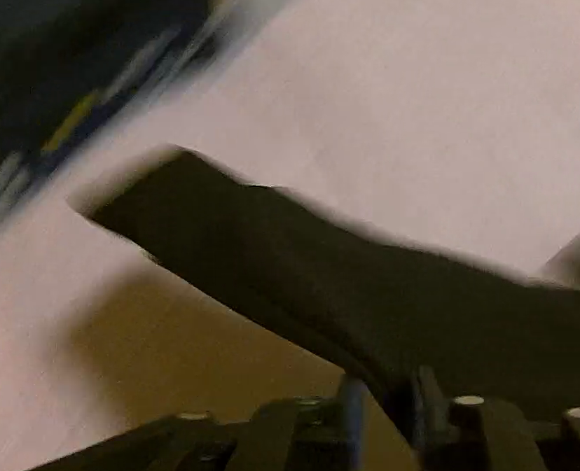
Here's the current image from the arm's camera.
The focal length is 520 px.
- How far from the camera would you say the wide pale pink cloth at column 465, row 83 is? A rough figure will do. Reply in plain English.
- The camera is 54 cm from the wide pale pink cloth at column 465, row 83.
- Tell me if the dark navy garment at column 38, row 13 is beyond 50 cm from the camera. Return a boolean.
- False
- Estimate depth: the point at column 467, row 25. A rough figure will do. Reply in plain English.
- I'd say 60 cm.
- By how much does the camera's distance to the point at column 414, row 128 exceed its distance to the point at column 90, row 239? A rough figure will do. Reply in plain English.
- Just about 13 cm.
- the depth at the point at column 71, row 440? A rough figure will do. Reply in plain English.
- 28 cm from the camera.
